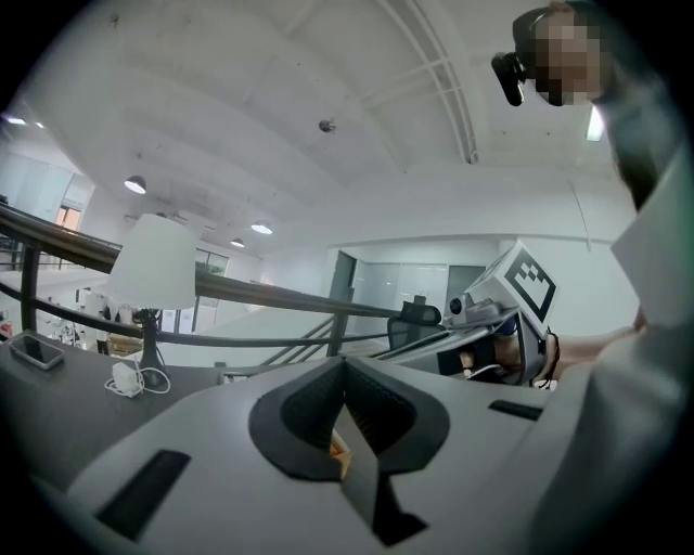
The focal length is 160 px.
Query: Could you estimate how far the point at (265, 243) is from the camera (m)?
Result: 5.185 m.
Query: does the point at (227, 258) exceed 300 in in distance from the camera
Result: No.
